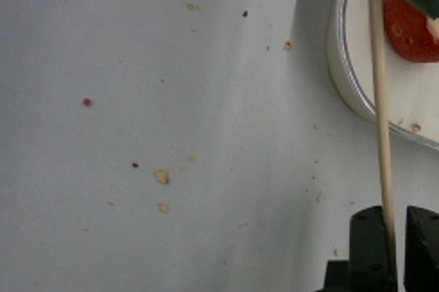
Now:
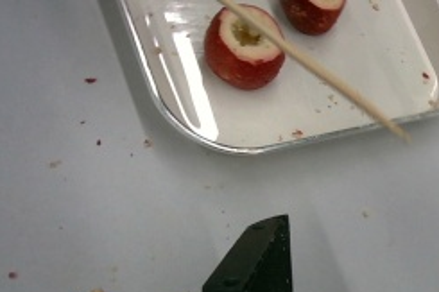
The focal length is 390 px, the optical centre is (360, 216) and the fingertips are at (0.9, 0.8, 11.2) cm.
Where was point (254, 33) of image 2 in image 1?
out of view
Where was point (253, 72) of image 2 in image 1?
[426, 47]
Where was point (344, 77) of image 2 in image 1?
out of view
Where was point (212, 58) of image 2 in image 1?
[399, 8]
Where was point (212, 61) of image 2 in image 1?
[396, 11]
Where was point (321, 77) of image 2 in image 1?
out of view
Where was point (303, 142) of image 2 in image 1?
[422, 141]
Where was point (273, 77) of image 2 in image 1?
[432, 62]
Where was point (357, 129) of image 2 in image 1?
out of view
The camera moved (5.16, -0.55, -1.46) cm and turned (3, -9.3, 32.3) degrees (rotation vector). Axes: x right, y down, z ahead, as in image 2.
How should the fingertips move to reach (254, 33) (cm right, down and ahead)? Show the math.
In image 1: out of view, so can't triangulate
Depth by eye: about 14.9 cm
Right of the camera = (x - centre x) * depth / focal length = (254 - 360) * 14.9 / 390 = -4.0 cm
Down from the camera = (y - centre y) * depth / focal length = (33 - 216) * 14.9 / 390 = -7.0 cm
Offset = (right, down, depth) - fingertips = (-4.0, -7.0, 14.9) - (0.9, 0.8, 11.2) = (-4.9, -7.8, 3.7) cm
Between the fingers? no
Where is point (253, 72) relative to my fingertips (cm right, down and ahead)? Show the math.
In image 1: (426, 47)
Lens distortion: small
With the camera's turn undone = (426, 47) rotated by (-3, 9.3, -32.3) degrees = (391, 40)
Disparity in x = 391 - 253 = 138 px
Pixels from centre = 391 - 360 = 31 px
Depth = (focal length * move right - pixels from centre * move ahead) / disparity = (390 * 5.16 - 31 * (-1.46)) / 138 = (2012.4 - (-45.26)) / 138 = 2057.66 / 138 = 14.9 cm
Right of the camera = (x - centre x) * depth / focal length = (253 - 360) * 14.9 / 390 = -4.1 cm
Down from the camera = (y - centre y) * depth / focal length = (72 - 216) * 14.9 / 390 = -5.5 cm
Offset = (right, down, depth) - fingertips = (-4.1, -5.5, 14.9) - (0.9, 0.8, 11.2) = (-5.0, -6.3, 3.7) cm
Between the fingers? no
